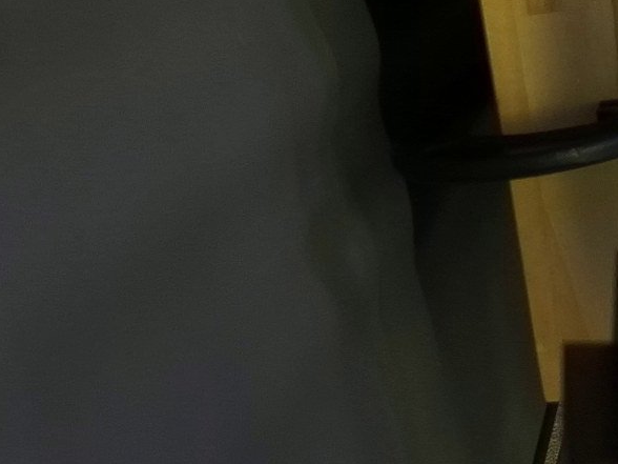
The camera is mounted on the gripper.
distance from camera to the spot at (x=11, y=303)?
About 36.4cm from the camera.
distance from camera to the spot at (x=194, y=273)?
About 45.6cm from the camera.
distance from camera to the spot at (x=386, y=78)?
About 63.3cm from the camera.
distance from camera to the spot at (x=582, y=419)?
About 11.7cm from the camera.
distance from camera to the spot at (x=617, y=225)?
About 52.2cm from the camera.
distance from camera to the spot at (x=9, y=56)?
About 37.6cm from the camera.
